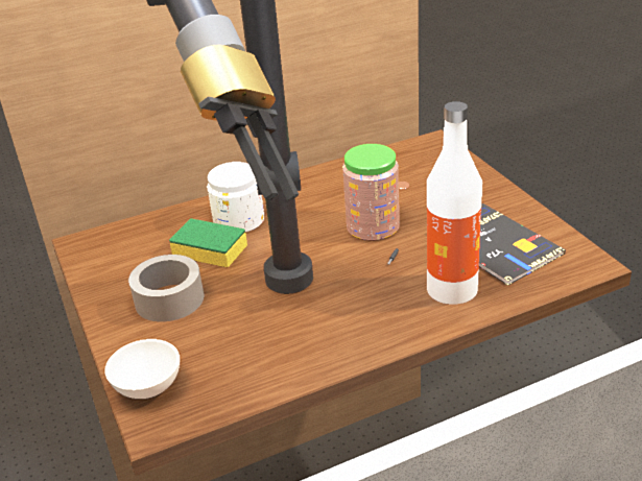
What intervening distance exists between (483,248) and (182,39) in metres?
0.674

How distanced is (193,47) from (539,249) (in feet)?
2.341

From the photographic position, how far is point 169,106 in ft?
5.130

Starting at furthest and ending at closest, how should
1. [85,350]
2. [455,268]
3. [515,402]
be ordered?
[85,350] > [455,268] > [515,402]

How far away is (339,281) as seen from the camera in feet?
4.313

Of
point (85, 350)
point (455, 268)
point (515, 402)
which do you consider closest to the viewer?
point (515, 402)

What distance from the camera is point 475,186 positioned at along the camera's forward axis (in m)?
1.150

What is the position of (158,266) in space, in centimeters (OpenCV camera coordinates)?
(-25.0, 4.0, 131.3)

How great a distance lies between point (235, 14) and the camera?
60.15 inches

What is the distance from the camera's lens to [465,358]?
238.5 centimetres

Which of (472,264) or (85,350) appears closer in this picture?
(472,264)

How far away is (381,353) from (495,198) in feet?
1.456

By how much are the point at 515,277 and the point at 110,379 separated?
0.604m

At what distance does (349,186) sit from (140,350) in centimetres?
41.8

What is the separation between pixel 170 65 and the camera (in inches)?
60.04

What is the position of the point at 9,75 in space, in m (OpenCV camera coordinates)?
(-0.512, -0.272, 1.419)

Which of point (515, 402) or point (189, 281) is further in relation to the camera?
point (189, 281)

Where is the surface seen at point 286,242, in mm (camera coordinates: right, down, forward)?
(-51, 3, 1258)

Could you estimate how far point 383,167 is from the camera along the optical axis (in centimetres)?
132.4

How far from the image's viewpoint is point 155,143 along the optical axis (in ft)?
5.208

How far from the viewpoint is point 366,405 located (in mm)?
2202

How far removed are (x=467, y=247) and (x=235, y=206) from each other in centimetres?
41.3
